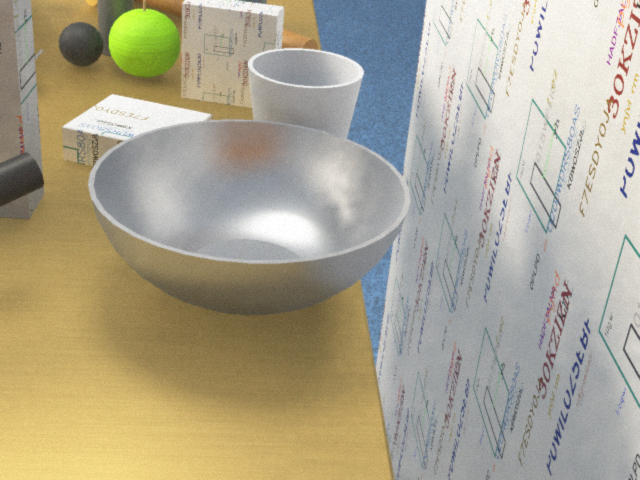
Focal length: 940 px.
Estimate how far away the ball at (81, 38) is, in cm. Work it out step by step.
Actual size ≈ 3.8 cm
Edge pixels: (81, 22), (81, 65)
Size in the image = 65 - 22 = 43 px
Distance from the camera = focal length × actual size / size in the image = 940 × 3.8 / 43 = 83.1 cm
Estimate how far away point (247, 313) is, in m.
0.507
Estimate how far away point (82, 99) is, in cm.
79.7
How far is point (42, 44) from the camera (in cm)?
91.0
